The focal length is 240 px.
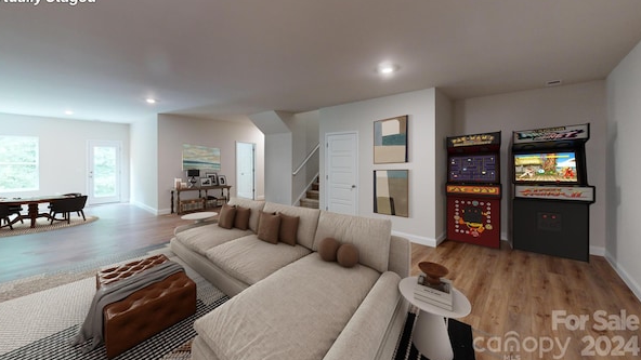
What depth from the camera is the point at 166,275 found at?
2.11 metres

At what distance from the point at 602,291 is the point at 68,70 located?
686 cm

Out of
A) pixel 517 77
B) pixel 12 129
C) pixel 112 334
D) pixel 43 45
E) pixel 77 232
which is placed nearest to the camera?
pixel 112 334

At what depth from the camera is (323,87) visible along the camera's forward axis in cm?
390

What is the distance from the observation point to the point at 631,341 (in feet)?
6.32

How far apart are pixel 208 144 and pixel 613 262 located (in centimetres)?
846

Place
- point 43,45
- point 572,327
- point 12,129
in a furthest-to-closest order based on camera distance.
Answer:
point 12,129
point 43,45
point 572,327

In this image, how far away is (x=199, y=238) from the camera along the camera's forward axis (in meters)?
2.93

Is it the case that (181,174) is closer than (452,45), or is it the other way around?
(452,45)

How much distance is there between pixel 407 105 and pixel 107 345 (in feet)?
14.9

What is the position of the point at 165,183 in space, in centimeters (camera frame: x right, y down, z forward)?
(-411, 8, 638)

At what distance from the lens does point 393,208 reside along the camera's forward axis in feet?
14.4

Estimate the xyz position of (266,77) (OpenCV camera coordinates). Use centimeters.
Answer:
(-77, -149, 349)

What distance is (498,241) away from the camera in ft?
12.4

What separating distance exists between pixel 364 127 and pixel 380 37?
2.39m

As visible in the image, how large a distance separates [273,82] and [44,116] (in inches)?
279

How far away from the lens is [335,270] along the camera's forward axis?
2047 mm

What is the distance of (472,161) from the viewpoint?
13.1 ft

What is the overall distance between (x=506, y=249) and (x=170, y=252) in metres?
5.05

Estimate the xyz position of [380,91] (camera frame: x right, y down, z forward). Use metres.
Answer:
(1.01, -1.50, 4.11)

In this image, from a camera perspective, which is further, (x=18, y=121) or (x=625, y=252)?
(x=18, y=121)

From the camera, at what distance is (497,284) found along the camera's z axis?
8.88 feet

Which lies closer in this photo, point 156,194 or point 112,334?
point 112,334
